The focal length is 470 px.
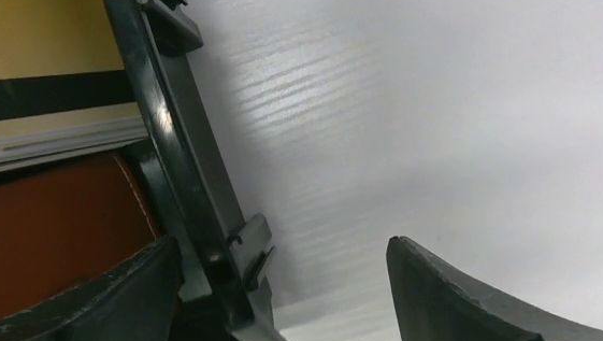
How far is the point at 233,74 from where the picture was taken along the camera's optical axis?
0.21 meters

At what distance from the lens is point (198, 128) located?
0.19 meters

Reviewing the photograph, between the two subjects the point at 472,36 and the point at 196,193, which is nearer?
the point at 196,193

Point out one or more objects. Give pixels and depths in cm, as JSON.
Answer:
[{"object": "bare white table", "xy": [500, 95], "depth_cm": 20.2}]

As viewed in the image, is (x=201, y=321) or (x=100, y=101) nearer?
(x=100, y=101)

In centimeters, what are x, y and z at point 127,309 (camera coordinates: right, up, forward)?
(-3.7, -2.9, 9.5)

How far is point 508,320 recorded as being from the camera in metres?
0.08

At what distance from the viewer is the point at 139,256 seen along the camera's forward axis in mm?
120

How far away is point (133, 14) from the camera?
0.13m

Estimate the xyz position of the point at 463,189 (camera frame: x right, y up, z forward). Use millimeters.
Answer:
(71, -9, 204)

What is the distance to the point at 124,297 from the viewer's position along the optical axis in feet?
0.31

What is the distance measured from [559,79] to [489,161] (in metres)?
0.04

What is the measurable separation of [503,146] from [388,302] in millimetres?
85

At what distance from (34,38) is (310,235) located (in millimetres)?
130

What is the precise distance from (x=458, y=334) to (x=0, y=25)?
154 millimetres

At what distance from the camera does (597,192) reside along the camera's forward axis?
200 millimetres

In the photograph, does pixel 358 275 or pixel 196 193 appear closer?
pixel 196 193

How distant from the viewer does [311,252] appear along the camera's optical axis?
210mm
